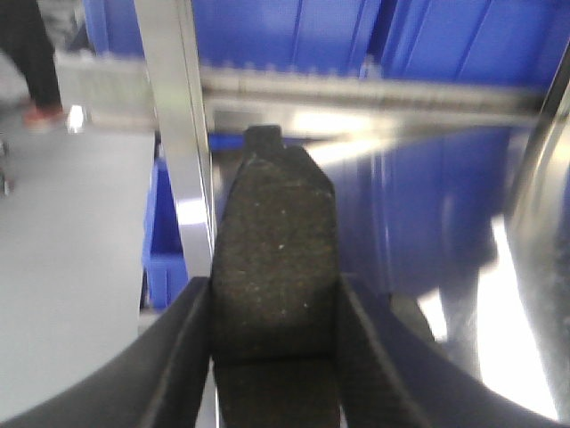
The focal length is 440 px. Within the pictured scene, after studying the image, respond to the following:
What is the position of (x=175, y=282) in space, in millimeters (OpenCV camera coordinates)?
(-203, 175, 878)

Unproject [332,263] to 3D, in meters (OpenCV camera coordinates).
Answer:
(0.014, 0.018, 0.112)

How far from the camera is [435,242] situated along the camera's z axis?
1.613 ft

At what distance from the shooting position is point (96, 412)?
0.063m

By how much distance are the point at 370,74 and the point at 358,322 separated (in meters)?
0.732

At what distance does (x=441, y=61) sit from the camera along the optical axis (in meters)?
0.731

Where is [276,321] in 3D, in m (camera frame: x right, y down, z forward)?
(0.000, 0.032, 0.110)

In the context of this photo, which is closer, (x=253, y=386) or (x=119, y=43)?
(x=253, y=386)

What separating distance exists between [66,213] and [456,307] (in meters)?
1.605

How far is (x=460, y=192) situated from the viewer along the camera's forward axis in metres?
0.568

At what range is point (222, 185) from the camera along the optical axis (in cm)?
58.8

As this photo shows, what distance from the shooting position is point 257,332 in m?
0.110

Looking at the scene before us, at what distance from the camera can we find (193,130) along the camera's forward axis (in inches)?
24.26

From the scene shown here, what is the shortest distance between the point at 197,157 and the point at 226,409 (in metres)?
0.549

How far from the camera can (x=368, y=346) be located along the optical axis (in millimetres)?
82

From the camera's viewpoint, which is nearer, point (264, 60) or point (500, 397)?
point (500, 397)

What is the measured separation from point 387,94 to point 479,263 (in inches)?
13.07

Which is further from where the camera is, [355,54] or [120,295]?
[120,295]

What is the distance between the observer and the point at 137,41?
0.634 m

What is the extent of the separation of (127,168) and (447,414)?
1.983 meters

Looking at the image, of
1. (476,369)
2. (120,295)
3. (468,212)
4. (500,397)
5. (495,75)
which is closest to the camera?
(500,397)

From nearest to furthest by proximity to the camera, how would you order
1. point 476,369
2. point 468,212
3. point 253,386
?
point 253,386 → point 476,369 → point 468,212

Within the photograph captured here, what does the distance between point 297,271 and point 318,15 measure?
0.657m
